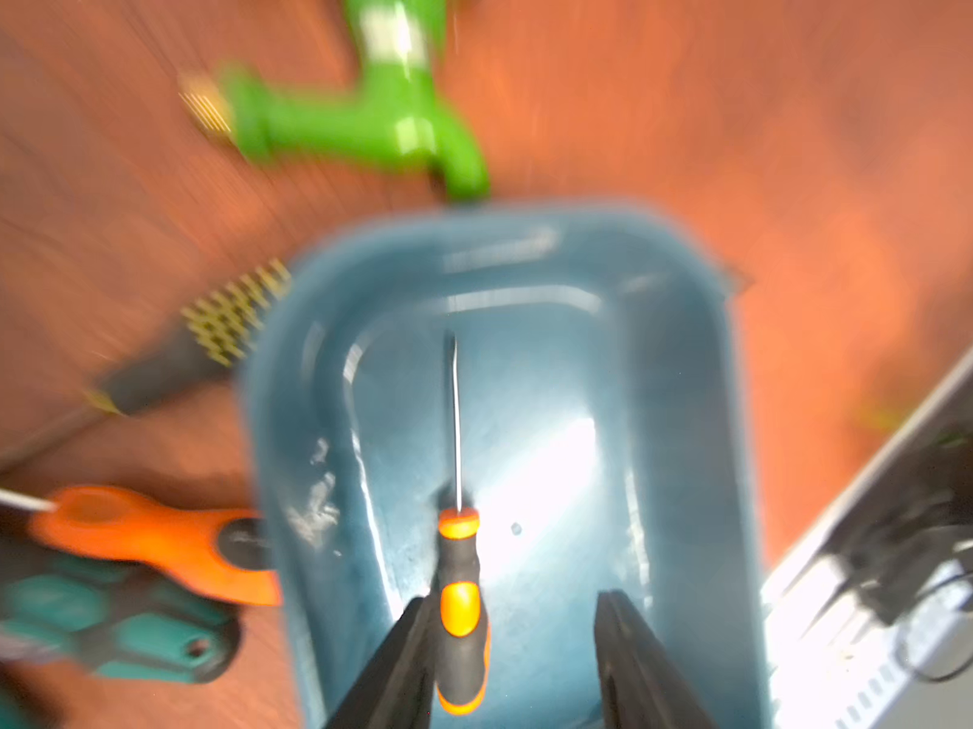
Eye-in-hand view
**Told to pick the object farther right in the photo, which should the robot choose: the black-and-yellow screwdriver seen at (463,646) or the small orange-handled screwdriver seen at (207,548)?**
the black-and-yellow screwdriver

**Dragging a cursor across the photo from the right edge to the left edge, which would it pass first, the small orange-handled screwdriver seen at (207,548) or the green plastic tap fitting seen at (390,125)?**
the green plastic tap fitting

